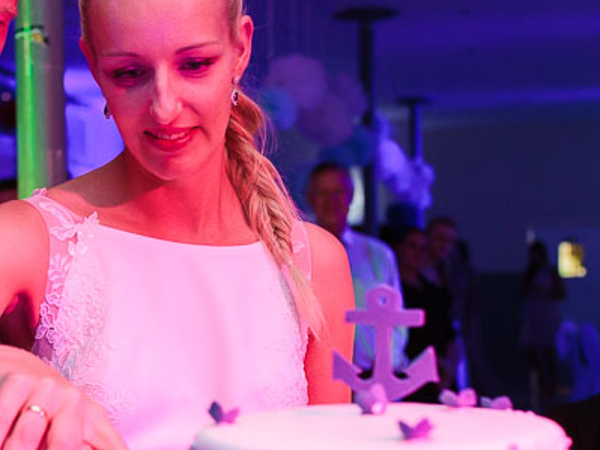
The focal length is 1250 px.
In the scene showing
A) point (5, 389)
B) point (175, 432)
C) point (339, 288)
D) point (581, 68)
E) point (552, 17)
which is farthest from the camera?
point (581, 68)

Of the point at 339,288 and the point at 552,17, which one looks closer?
the point at 339,288

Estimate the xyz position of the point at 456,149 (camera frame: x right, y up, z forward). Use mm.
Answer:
(2260, 1086, 18894)

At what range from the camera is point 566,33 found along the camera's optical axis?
11937mm

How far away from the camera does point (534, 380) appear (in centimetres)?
1535

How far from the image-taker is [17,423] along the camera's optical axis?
2.91 ft

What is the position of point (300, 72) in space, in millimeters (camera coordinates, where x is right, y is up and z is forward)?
(-6, 710, 5977)

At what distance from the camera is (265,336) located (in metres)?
1.60

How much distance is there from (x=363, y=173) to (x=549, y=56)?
3166 millimetres

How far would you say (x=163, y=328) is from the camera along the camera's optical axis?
155 centimetres

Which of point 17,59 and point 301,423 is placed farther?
point 17,59

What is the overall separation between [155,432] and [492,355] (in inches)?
670

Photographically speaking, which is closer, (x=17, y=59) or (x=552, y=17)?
(x=17, y=59)

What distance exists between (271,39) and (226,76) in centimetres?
449

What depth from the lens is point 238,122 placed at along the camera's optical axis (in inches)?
68.0

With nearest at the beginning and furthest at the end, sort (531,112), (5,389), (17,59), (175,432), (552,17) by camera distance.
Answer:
(5,389), (175,432), (17,59), (552,17), (531,112)

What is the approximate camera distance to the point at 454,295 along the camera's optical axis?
34.9 ft

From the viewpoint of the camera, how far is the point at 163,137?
149cm

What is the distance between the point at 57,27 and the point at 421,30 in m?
8.52

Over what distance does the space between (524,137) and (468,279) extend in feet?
26.9

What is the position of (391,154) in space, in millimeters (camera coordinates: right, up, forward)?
(761, 590, 10823)

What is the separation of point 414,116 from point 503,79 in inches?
61.1

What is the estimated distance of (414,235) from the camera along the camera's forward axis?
309 inches
